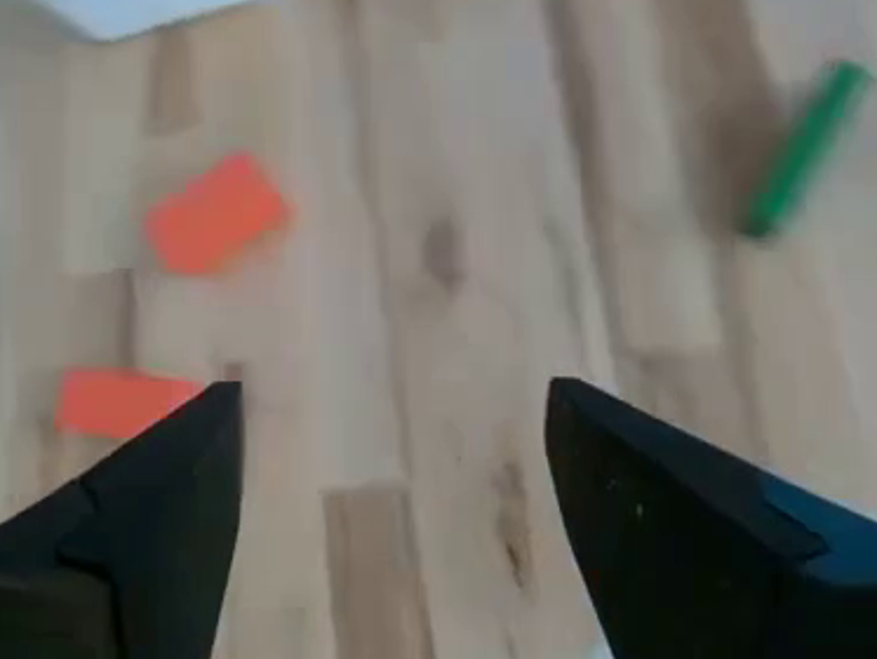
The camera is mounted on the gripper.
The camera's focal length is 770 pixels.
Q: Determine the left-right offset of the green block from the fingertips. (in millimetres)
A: right 180
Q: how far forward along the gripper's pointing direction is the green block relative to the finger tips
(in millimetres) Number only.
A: 211
